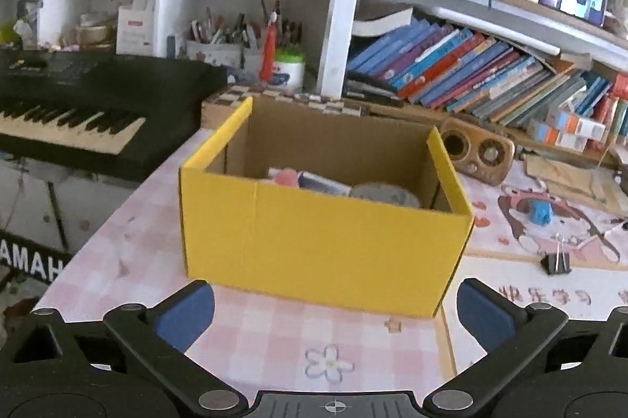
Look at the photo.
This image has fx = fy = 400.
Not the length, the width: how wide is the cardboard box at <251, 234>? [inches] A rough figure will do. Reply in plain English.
The cardboard box at <251, 234> is roughly 9 inches across.
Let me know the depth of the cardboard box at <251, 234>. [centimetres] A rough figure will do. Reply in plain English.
From the viewpoint of this photo, the cardboard box at <251, 234> is 32 centimetres away.
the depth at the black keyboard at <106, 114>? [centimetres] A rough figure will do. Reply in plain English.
The range from the camera to the black keyboard at <106, 114> is 61 centimetres.
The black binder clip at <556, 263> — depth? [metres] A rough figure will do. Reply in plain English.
The z-distance from the camera to the black binder clip at <556, 263> is 0.45 metres.
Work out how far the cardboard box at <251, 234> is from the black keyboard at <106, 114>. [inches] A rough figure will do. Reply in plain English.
Measured in 3D, the distance from the cardboard box at <251, 234> to the black keyboard at <106, 114> is 19 inches.
